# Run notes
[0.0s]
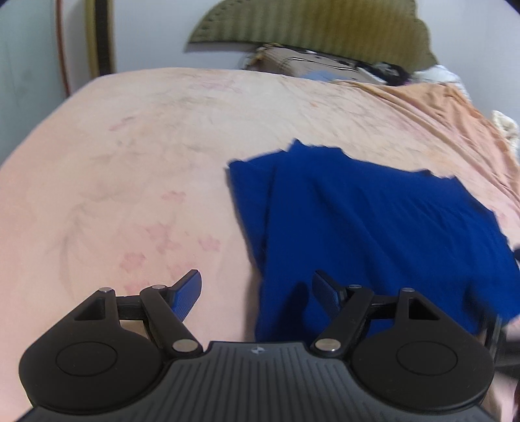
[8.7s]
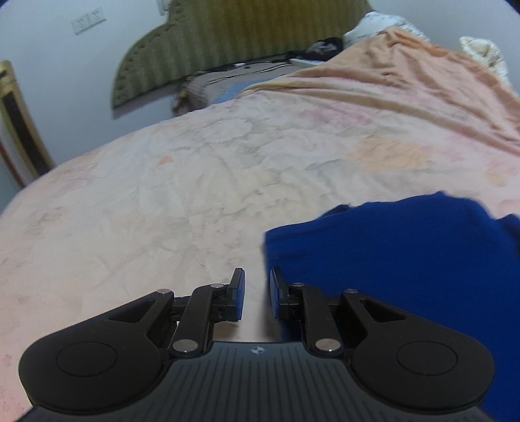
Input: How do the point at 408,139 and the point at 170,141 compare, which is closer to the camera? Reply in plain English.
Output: Comparing how far the point at 408,139 and the point at 170,141 are from the camera, the nearer is the point at 408,139.
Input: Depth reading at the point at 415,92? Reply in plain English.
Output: The camera depth at the point at 415,92 is 340 mm.
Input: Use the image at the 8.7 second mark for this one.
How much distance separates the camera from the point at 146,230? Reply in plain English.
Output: The point at 146,230 sits 227 mm from the camera.
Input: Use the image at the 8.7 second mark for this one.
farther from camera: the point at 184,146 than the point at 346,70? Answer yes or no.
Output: No.
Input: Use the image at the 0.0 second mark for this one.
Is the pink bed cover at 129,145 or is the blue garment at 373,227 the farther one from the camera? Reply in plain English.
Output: Comparing how far the pink bed cover at 129,145 and the blue garment at 373,227 are from the camera, the farther is the pink bed cover.
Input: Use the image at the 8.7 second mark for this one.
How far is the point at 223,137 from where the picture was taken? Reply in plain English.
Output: The camera is separated from the point at 223,137 by 348 mm.
